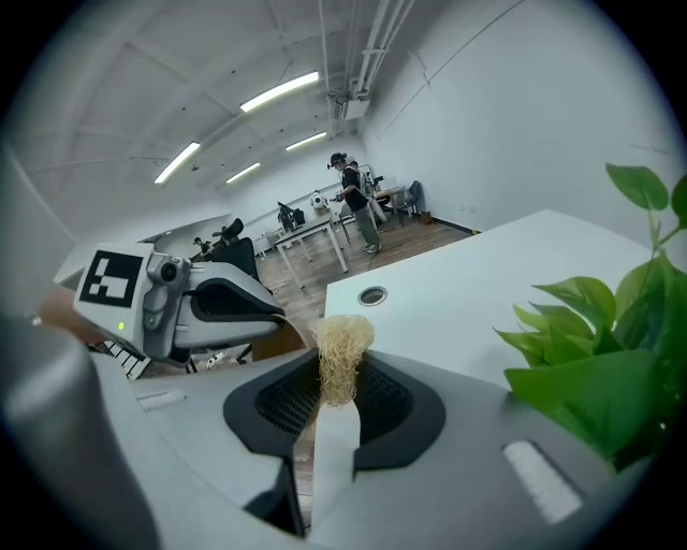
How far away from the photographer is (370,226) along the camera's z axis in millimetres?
2359

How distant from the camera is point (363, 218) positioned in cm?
231.0

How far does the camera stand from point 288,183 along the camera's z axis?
452.7 centimetres

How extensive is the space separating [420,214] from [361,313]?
3352 mm

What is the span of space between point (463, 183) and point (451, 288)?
2200 mm

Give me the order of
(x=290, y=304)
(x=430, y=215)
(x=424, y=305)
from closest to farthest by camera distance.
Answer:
(x=424, y=305) → (x=290, y=304) → (x=430, y=215)

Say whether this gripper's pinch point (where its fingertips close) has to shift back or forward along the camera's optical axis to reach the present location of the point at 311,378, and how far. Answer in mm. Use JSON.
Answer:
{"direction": "back", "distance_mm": 20}

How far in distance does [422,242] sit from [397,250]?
398 mm

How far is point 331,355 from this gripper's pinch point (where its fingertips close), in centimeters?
1.8

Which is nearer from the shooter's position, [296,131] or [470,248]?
[470,248]

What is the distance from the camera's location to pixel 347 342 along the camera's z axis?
9.0 cm

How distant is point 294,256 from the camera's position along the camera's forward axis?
12.535 feet

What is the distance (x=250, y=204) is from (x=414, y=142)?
4.777 meters

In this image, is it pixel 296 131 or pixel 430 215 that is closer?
pixel 430 215

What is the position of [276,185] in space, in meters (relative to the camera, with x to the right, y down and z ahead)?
(-2.019, -2.651, 4.506)

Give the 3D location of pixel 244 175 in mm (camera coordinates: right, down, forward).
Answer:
(-3075, -3008, 4255)

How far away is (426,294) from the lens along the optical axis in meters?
0.290

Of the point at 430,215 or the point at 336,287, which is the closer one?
the point at 336,287

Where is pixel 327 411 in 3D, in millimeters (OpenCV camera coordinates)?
(-17, 181, 169)

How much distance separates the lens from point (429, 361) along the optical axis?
0.600 feet

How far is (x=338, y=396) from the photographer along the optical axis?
3.58 inches

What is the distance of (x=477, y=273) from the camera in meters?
0.276

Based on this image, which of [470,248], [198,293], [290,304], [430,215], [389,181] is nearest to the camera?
[198,293]

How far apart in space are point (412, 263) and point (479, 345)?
0.262 metres

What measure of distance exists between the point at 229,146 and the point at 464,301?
16.520 feet

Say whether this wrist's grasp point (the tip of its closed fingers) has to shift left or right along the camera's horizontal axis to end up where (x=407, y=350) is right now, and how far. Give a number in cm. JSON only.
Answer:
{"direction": "right", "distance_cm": 10.1}

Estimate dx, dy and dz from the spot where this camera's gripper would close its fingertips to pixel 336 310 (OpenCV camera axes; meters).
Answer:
(-0.004, 0.034, 0.240)
